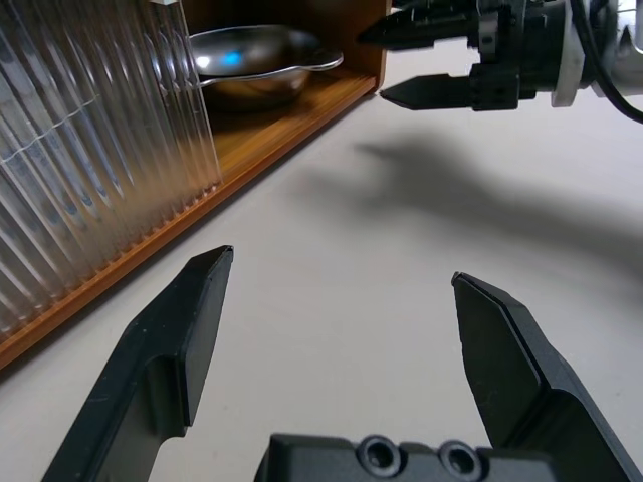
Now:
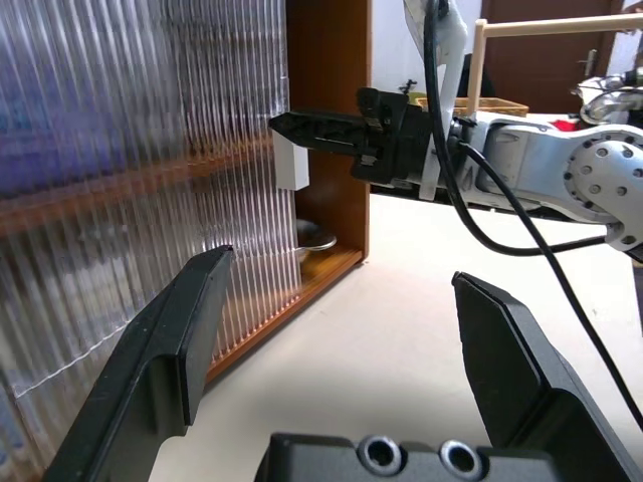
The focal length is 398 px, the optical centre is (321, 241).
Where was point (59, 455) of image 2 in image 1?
on the gripper
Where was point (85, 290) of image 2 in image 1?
out of view
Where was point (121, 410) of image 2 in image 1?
on the gripper
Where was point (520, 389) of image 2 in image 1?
on the gripper
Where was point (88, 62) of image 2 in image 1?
out of view
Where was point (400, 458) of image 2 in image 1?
on the gripper
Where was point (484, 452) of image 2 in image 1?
on the gripper
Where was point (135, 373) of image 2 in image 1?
on the gripper
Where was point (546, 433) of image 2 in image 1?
on the gripper
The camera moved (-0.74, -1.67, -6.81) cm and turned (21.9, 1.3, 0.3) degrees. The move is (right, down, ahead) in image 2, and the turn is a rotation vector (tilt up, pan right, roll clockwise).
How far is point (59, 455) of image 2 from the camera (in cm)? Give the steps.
Same point in image 1: it moves with the camera, so can't triangulate
Depth by eye ≈ 5.5 cm
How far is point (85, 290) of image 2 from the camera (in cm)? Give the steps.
Same point in image 1: out of view, so can't triangulate
Depth by eye ≈ 21.8 cm
